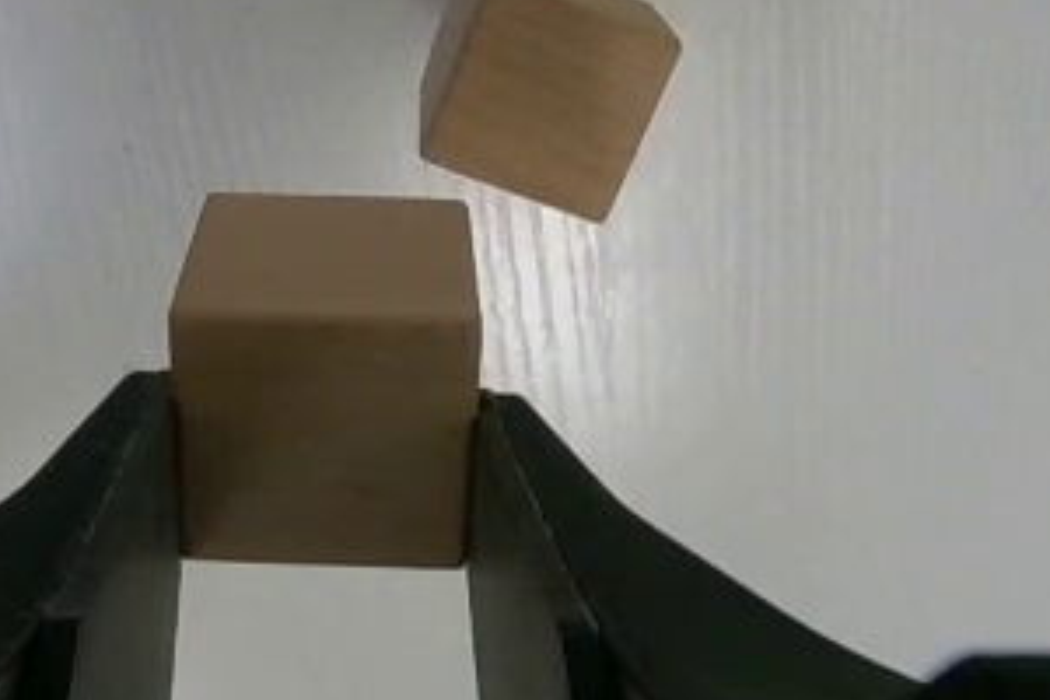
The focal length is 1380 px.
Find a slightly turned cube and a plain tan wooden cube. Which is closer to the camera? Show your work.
Slightly turned cube: pixel (547, 85), depth ≈ 19.6 cm
Plain tan wooden cube: pixel (320, 313), depth ≈ 13.0 cm
Compare the depths: 13.0 < 19.6
Closer: plain tan wooden cube
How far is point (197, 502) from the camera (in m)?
0.14
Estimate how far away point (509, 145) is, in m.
0.20
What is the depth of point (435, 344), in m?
0.13
